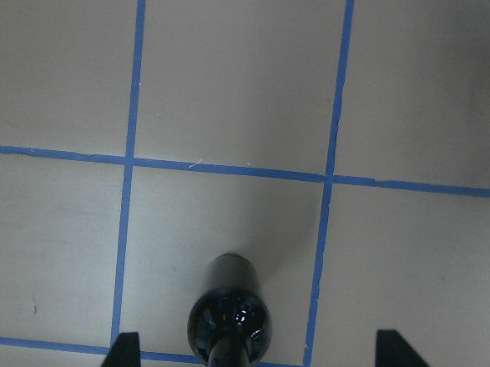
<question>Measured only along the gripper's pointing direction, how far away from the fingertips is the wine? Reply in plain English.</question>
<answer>Approximately 5.4 inches.</answer>
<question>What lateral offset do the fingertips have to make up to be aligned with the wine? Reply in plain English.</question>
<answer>Probably 0.4 inches to the left.</answer>
